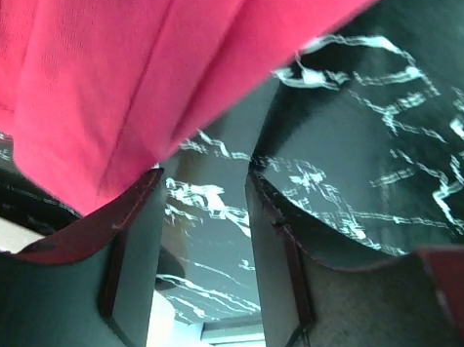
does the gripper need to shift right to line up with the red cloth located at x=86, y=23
no

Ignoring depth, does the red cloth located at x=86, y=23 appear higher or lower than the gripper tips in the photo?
higher

